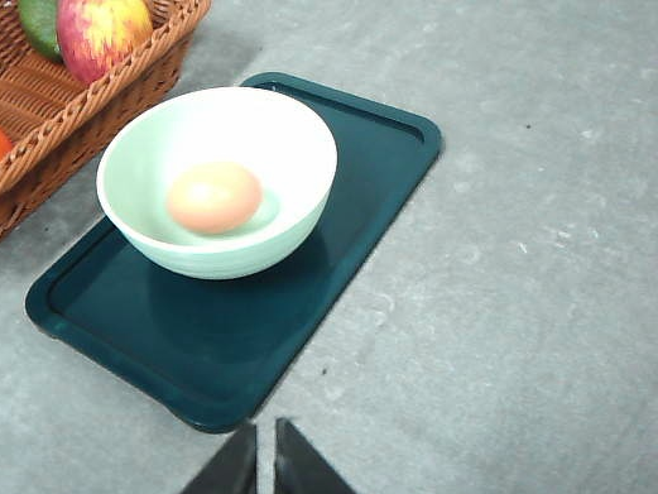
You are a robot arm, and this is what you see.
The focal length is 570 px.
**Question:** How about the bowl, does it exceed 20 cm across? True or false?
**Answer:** False

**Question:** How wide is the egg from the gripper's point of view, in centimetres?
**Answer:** 5.8

